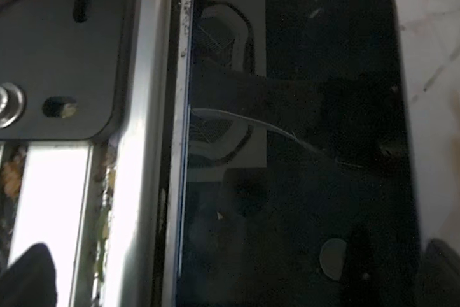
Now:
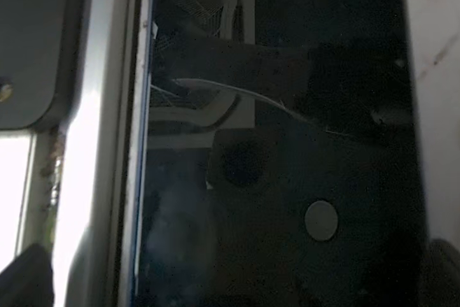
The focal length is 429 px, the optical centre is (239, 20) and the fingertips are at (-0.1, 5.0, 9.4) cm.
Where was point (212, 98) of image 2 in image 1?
[224, 131]
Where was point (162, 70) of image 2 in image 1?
[197, 95]
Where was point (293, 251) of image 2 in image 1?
[305, 267]
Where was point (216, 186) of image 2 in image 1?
[227, 216]
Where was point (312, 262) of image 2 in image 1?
[322, 275]
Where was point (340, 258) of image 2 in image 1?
[346, 265]
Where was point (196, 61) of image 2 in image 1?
[212, 92]
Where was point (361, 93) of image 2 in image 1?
[367, 124]
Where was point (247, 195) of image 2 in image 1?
[260, 221]
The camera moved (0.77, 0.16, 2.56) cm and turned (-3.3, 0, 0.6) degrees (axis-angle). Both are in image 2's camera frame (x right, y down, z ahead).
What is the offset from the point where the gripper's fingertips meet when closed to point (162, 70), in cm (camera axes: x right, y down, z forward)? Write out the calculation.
In image 1: (197, 95)
Lens distortion: small
Without the rotation = (197, 95) rotated by (3.3, 0, -0.6) degrees = (198, 70)
Shift in x = 198 - 162 = 36 px
Pixels from centre = 198 - 239 = -41 px
Depth = (focal length * move right - pixels from centre * move ahead) / shift = (429 * 0.77 - (-41) * 2.56) / 36 = (330.33 - (-104.96)) / 36 = 435.29 / 36 = 12.1 cm
Right of the camera = (x - centre x) * depth / focal length = (162 - 239) * 12.1 / 429 = -2.2 cm
Down from the camera = (y - centre y) * depth / focal length = (70 - 20) * 12.1 / 429 = 1.4 cm
From the fingertips = (right, down, depth) - fingertips = (-2.2, 1.4, 12.1) - (-0.1, 5.0, 9.4) = (-2.1, -3.6, 2.7) cm
If I closed now, would that point be between the fingertips? no
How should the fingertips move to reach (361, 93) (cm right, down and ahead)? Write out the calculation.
In image 1: (367, 124)
Lens distortion: small
Without the rotation = (367, 124) rotated by (3.3, 0, -0.6) degrees = (366, 97)
Shift in x = 366 - 361 = 5 px, too small to triangulate
Estimated depth ≈ 11.1 cm
Right of the camera = (x - centre x) * depth / focal length = (361 - 239) * 11.1 / 429 = 3.2 cm
Down from the camera = (y - centre y) * depth / focal length = (93 - 20) * 11.1 / 429 = 1.9 cm
From the fingertips = (right, down, depth) - fingertips = (3.2, 1.9, 11.1) - (-0.1, 5.0, 9.4) = (3.3, -3.1, 1.7) cm
If I closed now, would that point be between the fingertips? no
